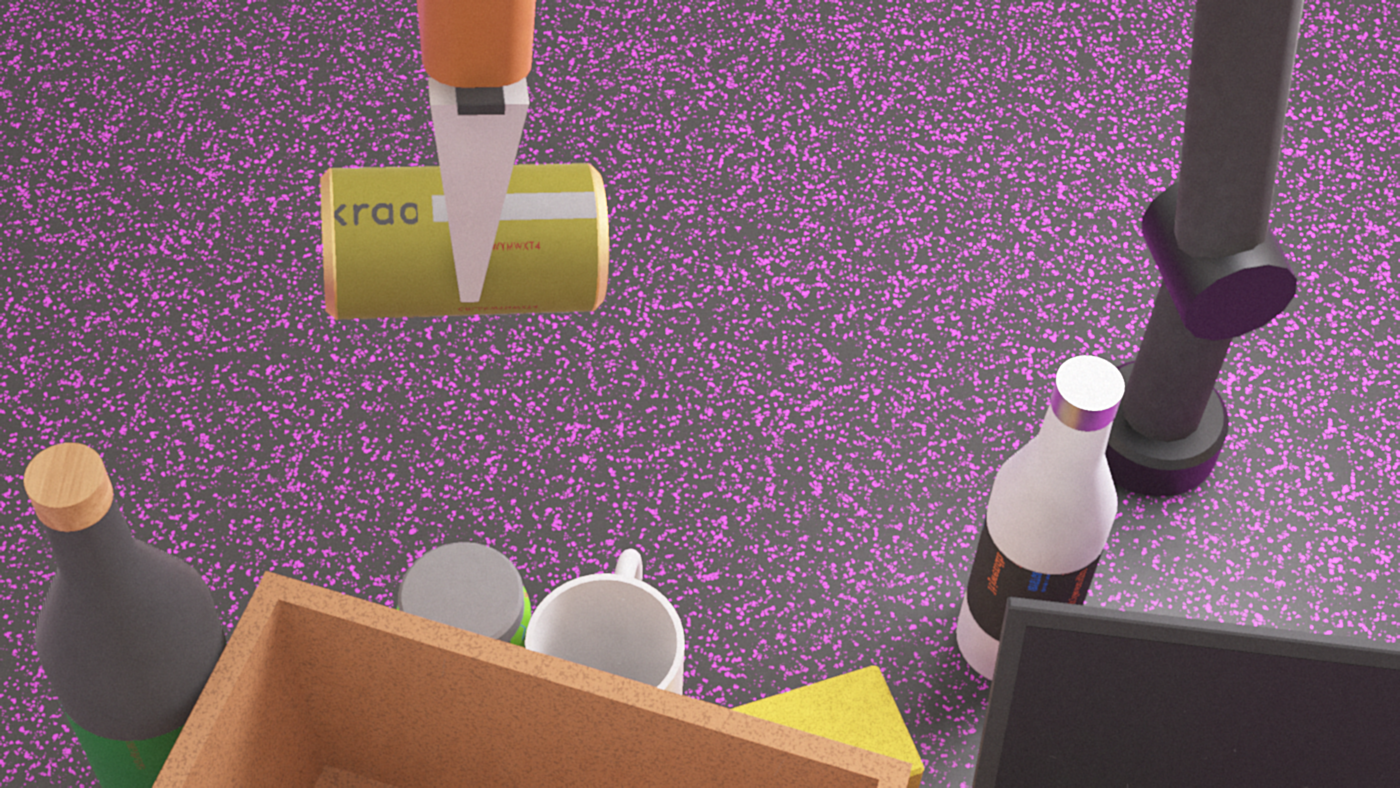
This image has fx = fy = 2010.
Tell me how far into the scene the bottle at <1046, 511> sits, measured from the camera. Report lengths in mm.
947
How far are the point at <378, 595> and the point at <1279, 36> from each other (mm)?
548
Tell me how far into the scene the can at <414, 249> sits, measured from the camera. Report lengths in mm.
853
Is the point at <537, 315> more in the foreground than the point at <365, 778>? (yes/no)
No.
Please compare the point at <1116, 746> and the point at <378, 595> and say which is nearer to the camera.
point at <1116, 746>
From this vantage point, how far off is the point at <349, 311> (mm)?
867
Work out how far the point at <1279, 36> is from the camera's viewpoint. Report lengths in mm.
868
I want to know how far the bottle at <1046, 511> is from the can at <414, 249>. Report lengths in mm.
322
